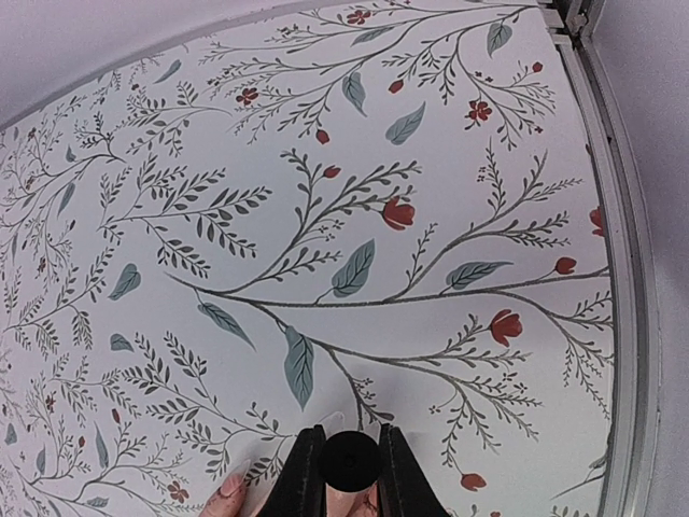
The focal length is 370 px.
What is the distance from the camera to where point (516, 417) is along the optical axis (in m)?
0.14

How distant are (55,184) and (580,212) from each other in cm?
39.0

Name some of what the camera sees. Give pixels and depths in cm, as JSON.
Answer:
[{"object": "worktop", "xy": [431, 161], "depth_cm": 17.9}, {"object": "nails", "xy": [229, 483], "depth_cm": 15.1}, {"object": "round black cap", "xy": [347, 463], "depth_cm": 7.4}]

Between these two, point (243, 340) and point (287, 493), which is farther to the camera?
point (243, 340)

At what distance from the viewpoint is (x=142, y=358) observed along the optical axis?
0.631ft

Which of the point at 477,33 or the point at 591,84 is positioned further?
the point at 591,84

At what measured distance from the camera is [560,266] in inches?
6.05

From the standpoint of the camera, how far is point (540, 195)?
163 millimetres

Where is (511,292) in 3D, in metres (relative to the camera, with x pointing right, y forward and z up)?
(0.076, 0.157, -0.016)

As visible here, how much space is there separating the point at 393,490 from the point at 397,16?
0.25 metres

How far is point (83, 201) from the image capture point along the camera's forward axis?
235mm

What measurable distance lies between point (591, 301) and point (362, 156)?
0.14 m

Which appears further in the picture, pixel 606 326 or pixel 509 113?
pixel 509 113

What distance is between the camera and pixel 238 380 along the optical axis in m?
0.18

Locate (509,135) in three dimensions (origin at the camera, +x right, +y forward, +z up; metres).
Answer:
(0.086, 0.173, 0.064)

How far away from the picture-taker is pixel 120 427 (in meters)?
0.19

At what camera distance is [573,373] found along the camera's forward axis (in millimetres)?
142

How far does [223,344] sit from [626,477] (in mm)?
245
